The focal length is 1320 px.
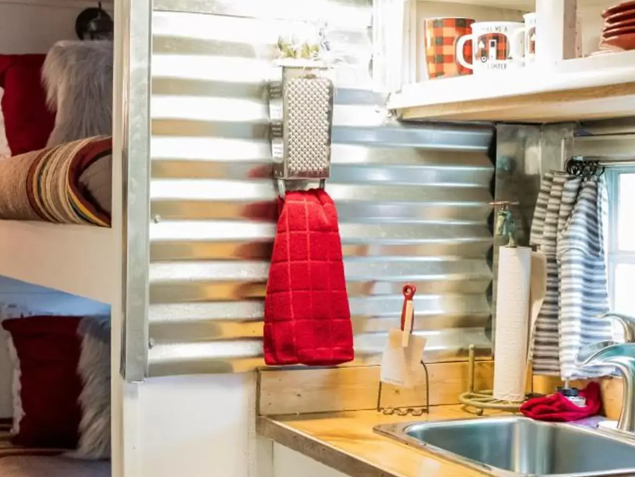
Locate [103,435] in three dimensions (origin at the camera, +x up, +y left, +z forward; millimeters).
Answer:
(-592, 639, 4007)

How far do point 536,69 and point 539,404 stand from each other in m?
0.74

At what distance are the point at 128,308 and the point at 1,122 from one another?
1.90m

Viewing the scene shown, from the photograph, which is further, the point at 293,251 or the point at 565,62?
the point at 293,251

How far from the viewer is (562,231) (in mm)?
2710

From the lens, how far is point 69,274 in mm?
3191

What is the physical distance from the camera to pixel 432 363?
2.84 metres

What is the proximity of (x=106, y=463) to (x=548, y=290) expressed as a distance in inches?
67.8

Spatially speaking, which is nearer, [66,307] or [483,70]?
[483,70]

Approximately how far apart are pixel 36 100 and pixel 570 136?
1.88 metres

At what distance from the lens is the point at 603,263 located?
269cm

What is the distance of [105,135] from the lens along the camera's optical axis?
12.1 ft

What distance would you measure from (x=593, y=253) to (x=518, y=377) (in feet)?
1.00

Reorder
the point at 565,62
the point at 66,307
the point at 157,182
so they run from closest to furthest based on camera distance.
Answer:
the point at 565,62
the point at 157,182
the point at 66,307

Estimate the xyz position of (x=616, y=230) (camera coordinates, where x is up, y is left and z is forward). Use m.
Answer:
(0.02, -0.64, 2.78)

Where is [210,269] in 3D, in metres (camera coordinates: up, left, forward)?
(-0.06, 0.21, 2.63)

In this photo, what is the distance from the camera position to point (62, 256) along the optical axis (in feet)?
10.7

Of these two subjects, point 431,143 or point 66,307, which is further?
point 66,307

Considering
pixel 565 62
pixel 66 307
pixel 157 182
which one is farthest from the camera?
pixel 66 307

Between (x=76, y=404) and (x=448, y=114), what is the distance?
1977 millimetres

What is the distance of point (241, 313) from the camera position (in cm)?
266

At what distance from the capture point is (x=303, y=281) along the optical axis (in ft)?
8.55

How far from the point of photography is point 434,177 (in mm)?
2853
